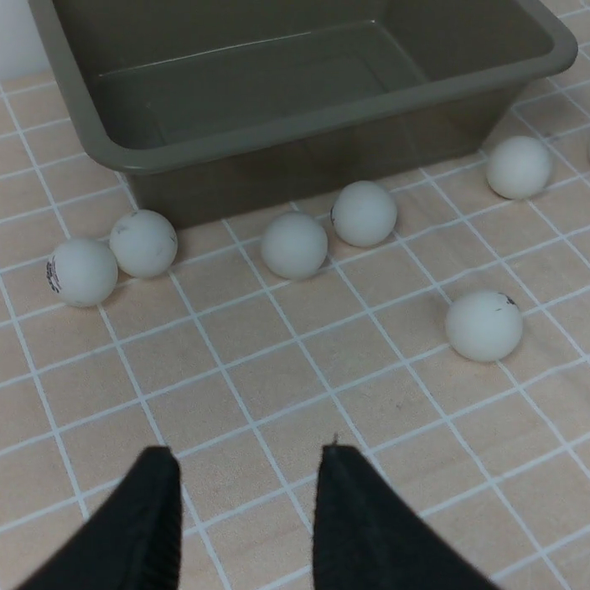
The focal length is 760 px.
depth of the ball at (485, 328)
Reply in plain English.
The ball at (485, 328) sits about 401 mm away.
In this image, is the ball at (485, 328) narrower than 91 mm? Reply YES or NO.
YES
